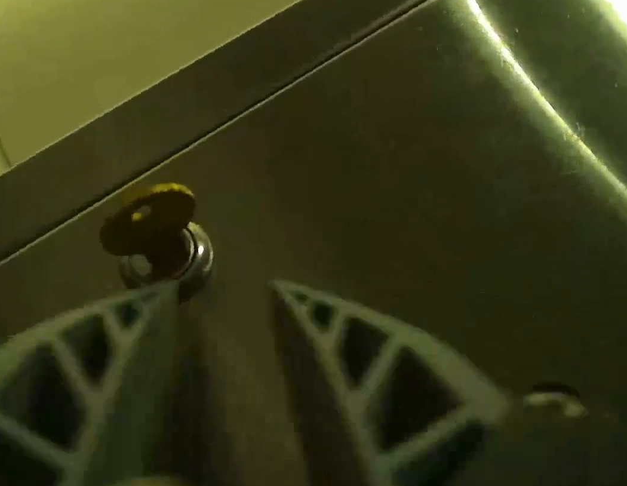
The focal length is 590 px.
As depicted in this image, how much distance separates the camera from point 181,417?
0.353ft

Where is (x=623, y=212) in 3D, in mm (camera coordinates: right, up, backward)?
(71, 6, -137)

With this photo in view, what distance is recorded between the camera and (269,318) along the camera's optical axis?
0.114 metres

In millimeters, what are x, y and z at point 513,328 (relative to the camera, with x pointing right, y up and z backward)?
(41, -18, -126)

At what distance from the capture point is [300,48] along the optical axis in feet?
0.538

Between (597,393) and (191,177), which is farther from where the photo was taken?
(191,177)

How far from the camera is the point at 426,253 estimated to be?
134 millimetres

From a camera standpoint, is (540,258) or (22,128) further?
(22,128)

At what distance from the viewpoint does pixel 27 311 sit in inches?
5.16

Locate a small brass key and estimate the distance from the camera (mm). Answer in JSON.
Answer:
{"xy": [146, 215], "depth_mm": 107}

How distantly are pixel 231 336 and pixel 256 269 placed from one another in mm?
14

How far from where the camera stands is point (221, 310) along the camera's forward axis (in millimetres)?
115

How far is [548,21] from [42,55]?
16.2 cm

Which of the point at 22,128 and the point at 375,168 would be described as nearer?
the point at 375,168

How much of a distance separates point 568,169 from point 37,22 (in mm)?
178

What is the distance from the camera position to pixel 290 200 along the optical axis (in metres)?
0.142

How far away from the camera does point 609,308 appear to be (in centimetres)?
12.6

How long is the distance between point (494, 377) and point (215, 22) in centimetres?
13.3
